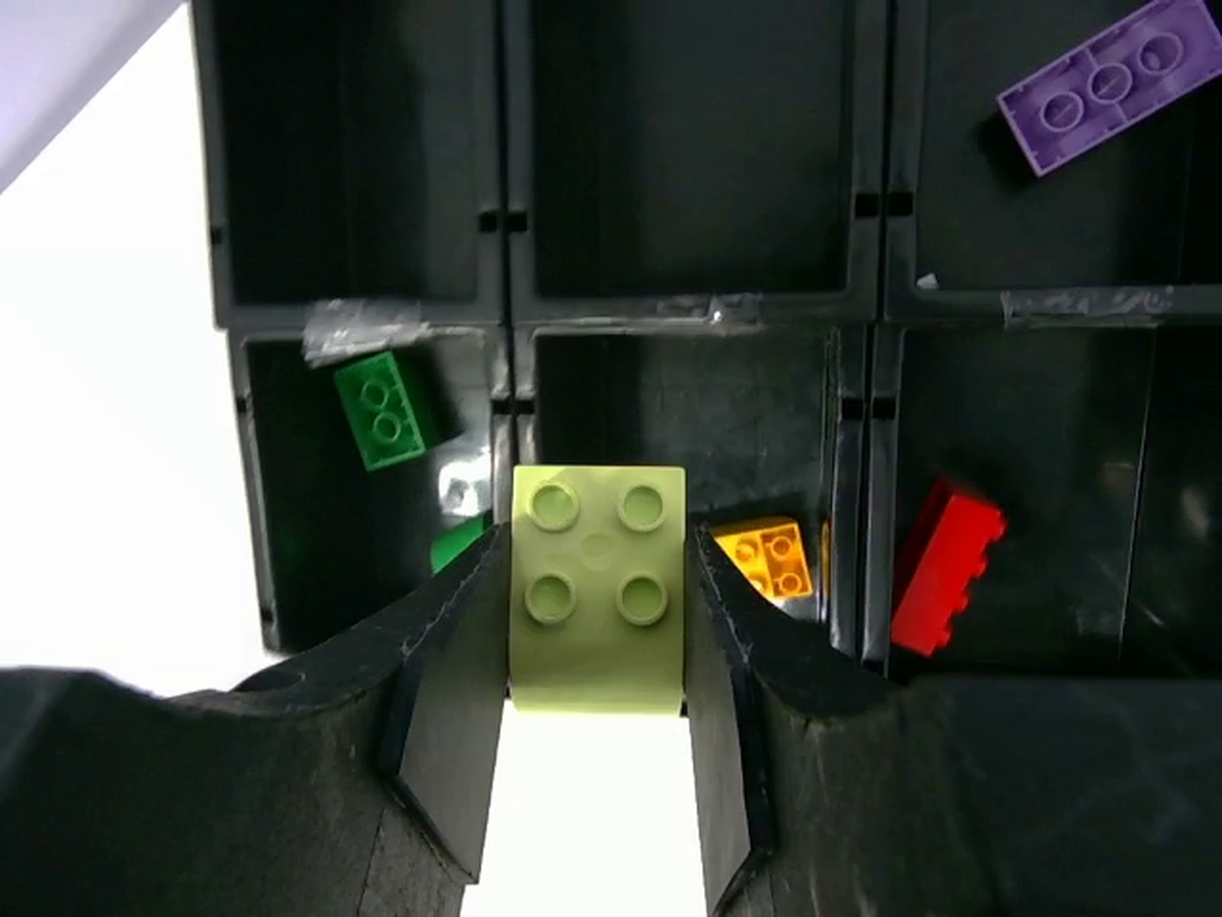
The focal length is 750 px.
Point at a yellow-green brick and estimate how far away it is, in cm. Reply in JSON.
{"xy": [596, 621], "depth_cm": 13.2}
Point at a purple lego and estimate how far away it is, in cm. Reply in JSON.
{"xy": [1159, 52], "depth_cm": 24.3}
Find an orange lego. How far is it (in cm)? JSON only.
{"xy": [766, 545], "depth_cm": 31.7}
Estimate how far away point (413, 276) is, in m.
0.342
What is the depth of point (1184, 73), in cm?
24.2
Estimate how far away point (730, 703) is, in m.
0.073
